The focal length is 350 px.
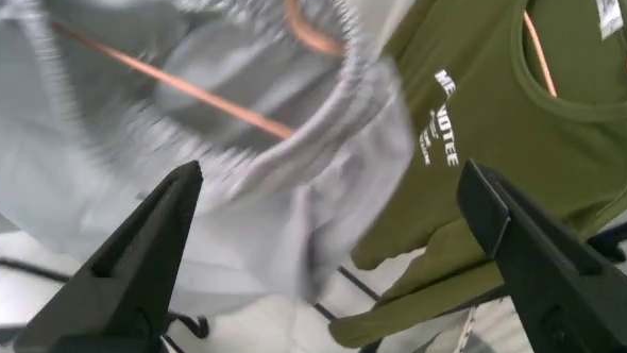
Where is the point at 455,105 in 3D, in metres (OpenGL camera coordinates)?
(0.181, 0.091, -0.444)

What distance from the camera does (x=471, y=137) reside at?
1.351ft

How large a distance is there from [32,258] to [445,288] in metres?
1.075

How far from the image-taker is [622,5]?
278 millimetres

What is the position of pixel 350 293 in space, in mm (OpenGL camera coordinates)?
(115, -374, -1096)

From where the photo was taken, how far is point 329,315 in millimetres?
1045

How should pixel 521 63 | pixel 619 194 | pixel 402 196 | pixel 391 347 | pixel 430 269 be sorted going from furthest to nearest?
1. pixel 391 347
2. pixel 402 196
3. pixel 430 269
4. pixel 521 63
5. pixel 619 194

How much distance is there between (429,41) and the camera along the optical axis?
510 mm

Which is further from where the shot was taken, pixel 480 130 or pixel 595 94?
pixel 480 130

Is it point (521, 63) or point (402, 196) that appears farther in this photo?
point (402, 196)

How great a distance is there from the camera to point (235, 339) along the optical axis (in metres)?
0.957

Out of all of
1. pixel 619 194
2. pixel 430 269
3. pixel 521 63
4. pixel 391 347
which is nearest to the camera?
pixel 619 194

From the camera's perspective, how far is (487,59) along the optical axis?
0.395m

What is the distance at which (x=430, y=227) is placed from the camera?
0.448 m

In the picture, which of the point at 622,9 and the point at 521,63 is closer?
the point at 622,9

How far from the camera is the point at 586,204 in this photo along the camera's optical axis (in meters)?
0.275

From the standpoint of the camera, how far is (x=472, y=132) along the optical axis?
41.1 cm

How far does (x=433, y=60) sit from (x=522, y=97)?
185 mm

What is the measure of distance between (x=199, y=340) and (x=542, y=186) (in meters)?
0.924

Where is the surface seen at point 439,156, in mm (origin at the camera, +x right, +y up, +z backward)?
(169, 27, -467)

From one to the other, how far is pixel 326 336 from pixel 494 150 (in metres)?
0.835

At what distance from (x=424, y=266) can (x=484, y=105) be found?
213 millimetres

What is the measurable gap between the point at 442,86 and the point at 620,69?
8.58 inches
